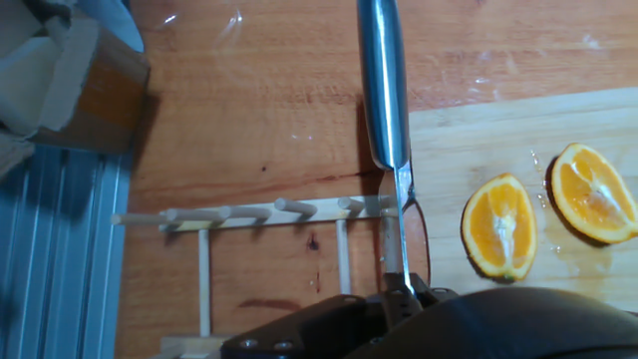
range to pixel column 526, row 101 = 38.1 centimeters
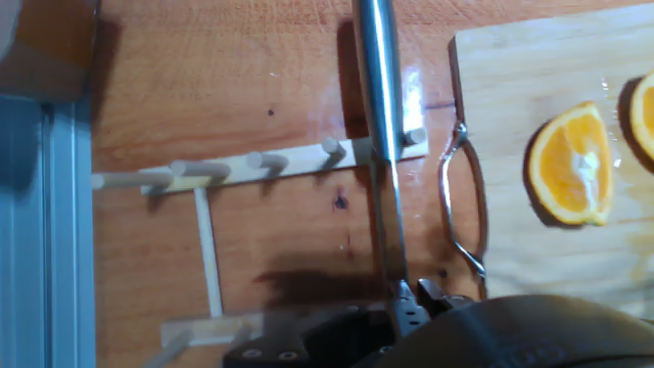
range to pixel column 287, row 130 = 30.1 centimeters
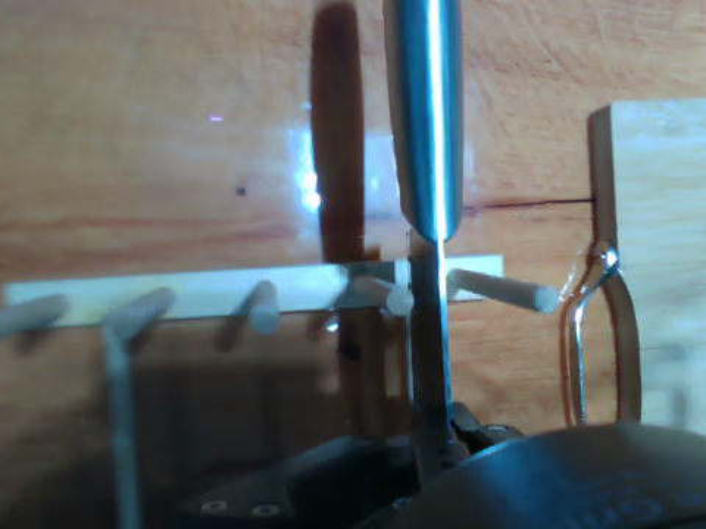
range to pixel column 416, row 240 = 21.3 centimeters
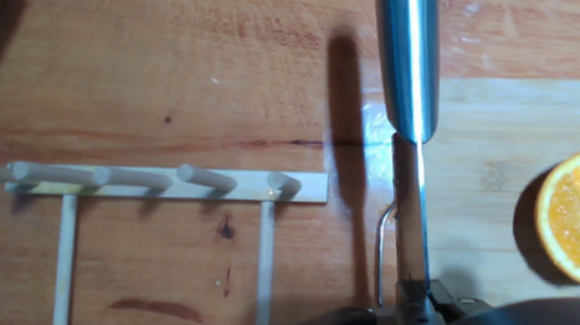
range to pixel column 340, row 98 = 38.4 centimeters
